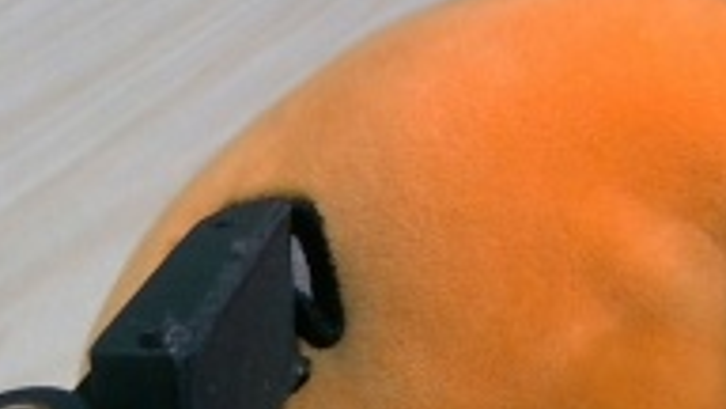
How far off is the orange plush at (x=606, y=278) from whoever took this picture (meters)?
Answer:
0.092 meters
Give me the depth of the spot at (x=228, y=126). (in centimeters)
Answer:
25.2 centimeters
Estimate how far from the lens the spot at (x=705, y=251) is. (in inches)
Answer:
3.6 inches
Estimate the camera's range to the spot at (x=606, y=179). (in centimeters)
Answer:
9.4 centimeters
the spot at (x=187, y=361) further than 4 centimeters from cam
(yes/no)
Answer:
Yes
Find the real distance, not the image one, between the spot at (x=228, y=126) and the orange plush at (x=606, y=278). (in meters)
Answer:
0.176 meters
